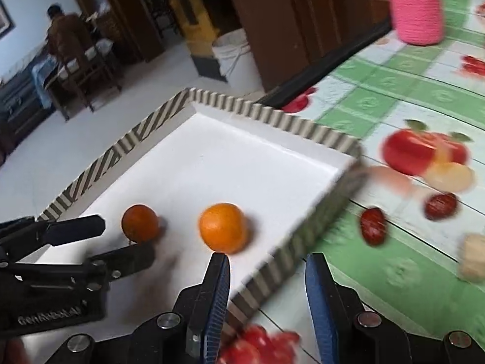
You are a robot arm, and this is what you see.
### Counting pixel rows from the top of the image, which of the tangerine located at (223,223) or the pink knitted jar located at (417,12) has the higher row index?
the tangerine

### For an observer way out past the tangerine located at (223,223) and the pink knitted jar, facing the camera, which would be the background object, the pink knitted jar or the tangerine located at (223,223)?
the tangerine

### Suppose you set the tangerine located at (223,223) and the pink knitted jar one over the other. Which one could fully conceal the other beneath it, the tangerine located at (223,223) or the pink knitted jar?
the pink knitted jar

### If the pink knitted jar were slid sideways to the nearer side edge of the photo, which edge would it reach, right or left?
right

### Which way, right or left in the camera view, would the pink knitted jar need to slide to close the horizontal gap with the tangerine located at (223,223)?
left

### A rope from the camera is just long enough to reach the tangerine located at (223,223). Would it reach the pink knitted jar too?
no

